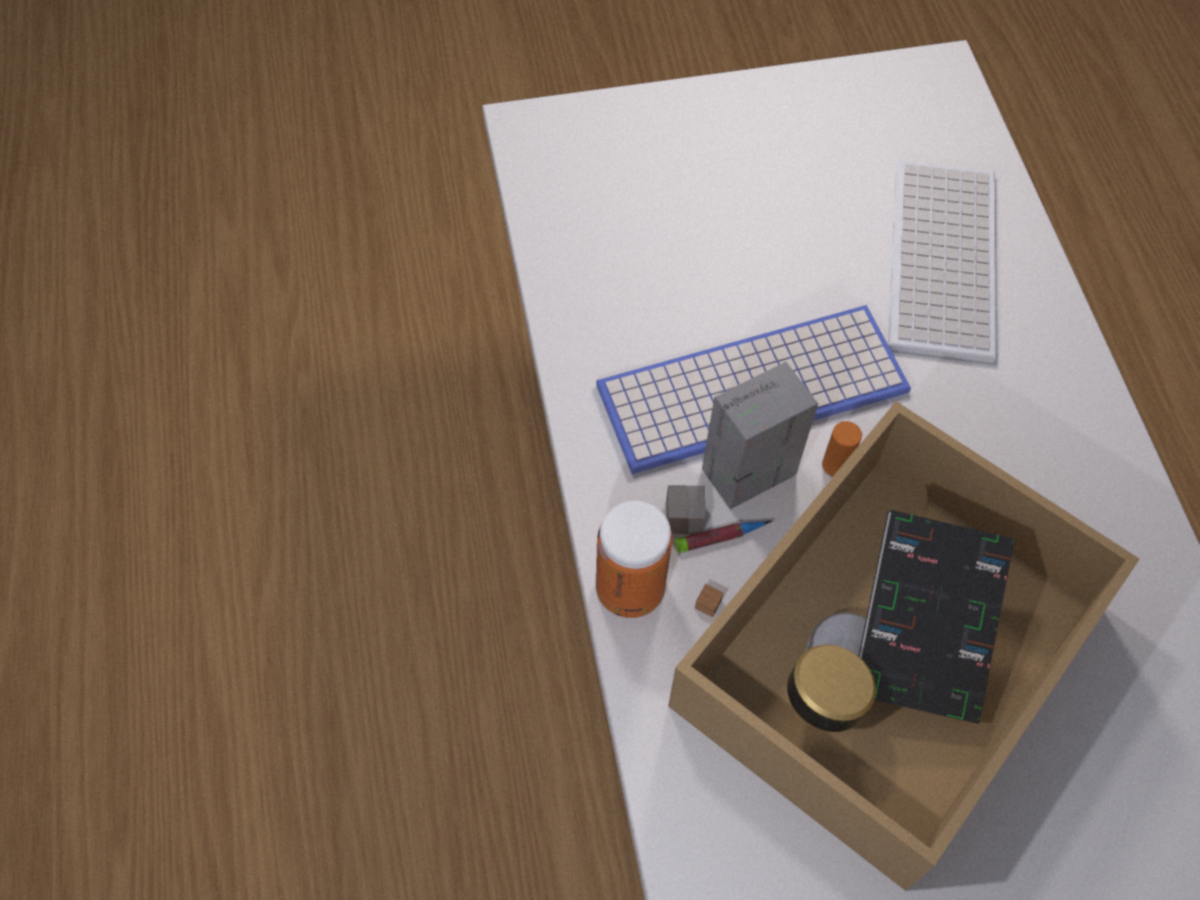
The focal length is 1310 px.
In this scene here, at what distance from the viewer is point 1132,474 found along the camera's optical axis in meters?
1.55

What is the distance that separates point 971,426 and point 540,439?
94.2cm

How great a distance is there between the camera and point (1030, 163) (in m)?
2.67

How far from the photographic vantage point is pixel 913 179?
174.1 centimetres

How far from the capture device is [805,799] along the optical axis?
51.80 inches

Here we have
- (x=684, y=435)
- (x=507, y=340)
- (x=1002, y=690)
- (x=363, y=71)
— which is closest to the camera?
(x=1002, y=690)

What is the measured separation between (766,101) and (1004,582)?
0.79 m

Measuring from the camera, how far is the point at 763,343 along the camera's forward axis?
5.278 ft

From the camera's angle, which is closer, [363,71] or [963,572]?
[963,572]

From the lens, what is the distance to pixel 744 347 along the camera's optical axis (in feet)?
5.27

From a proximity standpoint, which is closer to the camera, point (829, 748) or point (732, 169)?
point (829, 748)

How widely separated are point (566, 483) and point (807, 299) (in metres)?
0.40

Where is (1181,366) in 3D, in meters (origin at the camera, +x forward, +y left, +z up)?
(2.439, -1.079, 0.155)

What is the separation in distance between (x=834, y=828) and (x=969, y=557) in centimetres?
31.4

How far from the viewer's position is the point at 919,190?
1.73 metres

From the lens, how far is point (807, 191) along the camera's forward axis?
5.740 ft

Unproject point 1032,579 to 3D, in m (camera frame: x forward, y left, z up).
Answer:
(1.476, -0.485, -0.145)
